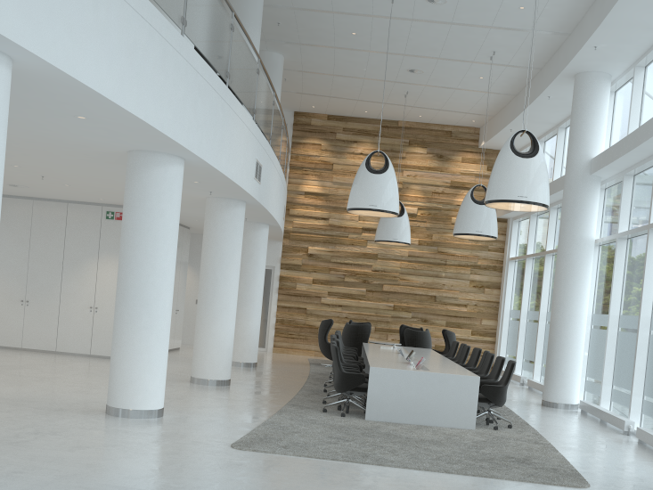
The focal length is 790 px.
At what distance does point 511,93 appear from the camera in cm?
1845

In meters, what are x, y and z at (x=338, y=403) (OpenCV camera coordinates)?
(0.17, 2.21, 10.92)

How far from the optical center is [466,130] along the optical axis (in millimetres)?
22010

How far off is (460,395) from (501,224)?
11948mm

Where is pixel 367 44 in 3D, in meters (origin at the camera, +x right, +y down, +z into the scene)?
(0.82, -3.94, 16.16)

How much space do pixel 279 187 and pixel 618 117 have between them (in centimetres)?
667

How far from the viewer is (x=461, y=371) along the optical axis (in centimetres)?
1124

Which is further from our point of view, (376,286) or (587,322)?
(376,286)

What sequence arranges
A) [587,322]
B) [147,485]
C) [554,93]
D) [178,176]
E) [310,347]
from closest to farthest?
[147,485], [178,176], [587,322], [554,93], [310,347]

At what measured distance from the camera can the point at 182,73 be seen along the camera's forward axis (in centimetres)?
866

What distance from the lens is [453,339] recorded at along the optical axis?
1861cm

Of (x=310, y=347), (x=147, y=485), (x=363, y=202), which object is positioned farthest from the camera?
(x=310, y=347)

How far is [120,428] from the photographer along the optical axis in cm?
841

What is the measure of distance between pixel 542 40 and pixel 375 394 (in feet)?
26.0

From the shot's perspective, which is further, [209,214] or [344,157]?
[344,157]

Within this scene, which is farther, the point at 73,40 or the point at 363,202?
the point at 363,202

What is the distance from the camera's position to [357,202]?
42.6 ft

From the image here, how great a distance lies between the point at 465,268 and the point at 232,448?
48.4 ft

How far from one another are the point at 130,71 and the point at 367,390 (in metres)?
5.40

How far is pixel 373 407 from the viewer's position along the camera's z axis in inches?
413

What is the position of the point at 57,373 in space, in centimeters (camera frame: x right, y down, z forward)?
(-434, 208, 1281)

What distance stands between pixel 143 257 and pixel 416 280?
13.4 metres

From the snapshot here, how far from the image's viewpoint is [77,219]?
639 inches
